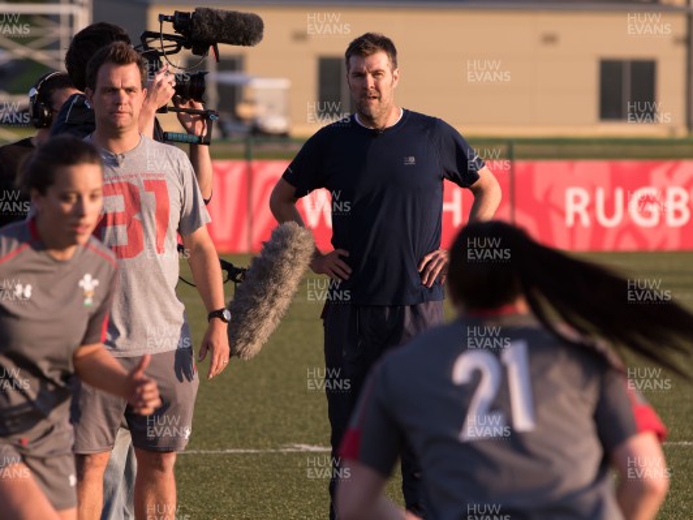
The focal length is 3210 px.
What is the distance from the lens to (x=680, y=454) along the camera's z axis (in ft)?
61.5

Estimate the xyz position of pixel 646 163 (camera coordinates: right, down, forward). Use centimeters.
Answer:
(406, -130, 4332)

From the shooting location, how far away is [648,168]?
1703 inches

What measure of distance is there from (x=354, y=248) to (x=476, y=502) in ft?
22.3

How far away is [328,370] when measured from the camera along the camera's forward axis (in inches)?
549

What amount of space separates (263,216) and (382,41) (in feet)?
97.2

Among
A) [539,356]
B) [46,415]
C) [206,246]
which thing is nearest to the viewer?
[539,356]

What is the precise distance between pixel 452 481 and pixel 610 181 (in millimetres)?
36366

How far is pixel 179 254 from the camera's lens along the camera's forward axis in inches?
503

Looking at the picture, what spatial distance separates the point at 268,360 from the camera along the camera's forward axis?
90.0 feet

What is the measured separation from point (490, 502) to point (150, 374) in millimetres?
4925

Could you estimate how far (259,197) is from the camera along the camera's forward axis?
43466mm

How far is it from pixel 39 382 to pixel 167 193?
2.42m

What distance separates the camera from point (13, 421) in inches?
377

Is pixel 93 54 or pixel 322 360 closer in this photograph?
pixel 93 54

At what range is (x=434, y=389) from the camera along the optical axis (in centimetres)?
715

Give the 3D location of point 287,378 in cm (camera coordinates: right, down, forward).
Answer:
(-47, 93, 2523)

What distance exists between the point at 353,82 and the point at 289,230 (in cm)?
69

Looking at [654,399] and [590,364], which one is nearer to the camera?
[590,364]

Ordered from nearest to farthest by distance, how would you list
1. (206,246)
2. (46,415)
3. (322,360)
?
(46,415), (206,246), (322,360)

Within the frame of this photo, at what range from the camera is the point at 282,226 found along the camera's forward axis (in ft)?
45.1

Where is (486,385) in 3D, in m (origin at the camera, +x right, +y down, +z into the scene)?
(0.31, 0.28, 7.12)
